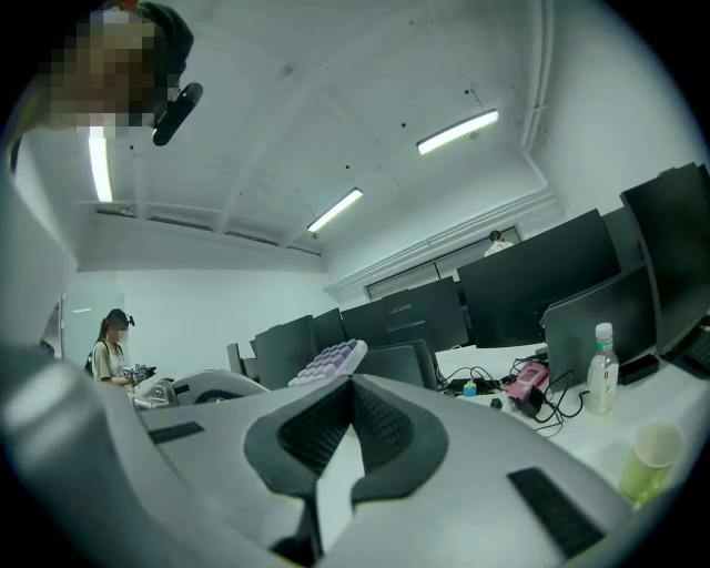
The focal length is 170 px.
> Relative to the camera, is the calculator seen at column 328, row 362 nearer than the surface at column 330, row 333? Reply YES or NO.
YES
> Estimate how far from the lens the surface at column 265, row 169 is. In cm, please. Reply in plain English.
The surface at column 265, row 169 has a depth from the camera of 207.8 cm.
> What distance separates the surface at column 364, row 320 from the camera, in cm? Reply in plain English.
The surface at column 364, row 320 sits 76.2 cm from the camera.
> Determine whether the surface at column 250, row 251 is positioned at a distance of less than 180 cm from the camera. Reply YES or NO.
NO
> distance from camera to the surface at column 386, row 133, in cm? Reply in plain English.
The surface at column 386, row 133 sits 196.2 cm from the camera.
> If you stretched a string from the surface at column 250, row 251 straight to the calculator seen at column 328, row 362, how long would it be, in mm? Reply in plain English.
Straight-line distance, the surface at column 250, row 251 to the calculator seen at column 328, row 362: 3700 mm.
